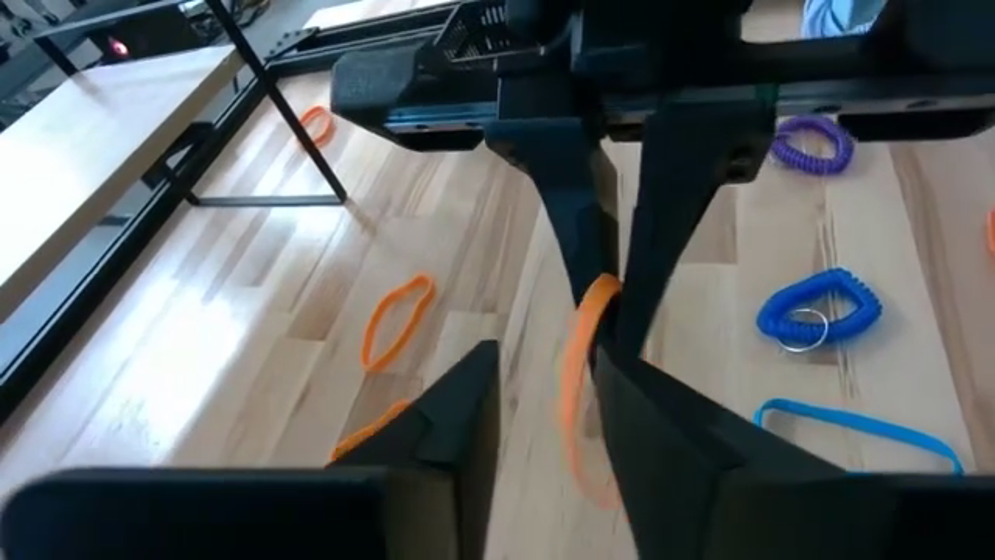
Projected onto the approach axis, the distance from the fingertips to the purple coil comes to 8.9 inches.
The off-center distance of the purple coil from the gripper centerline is 7.5 inches to the right.
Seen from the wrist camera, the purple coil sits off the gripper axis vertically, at 0.7 inches up.
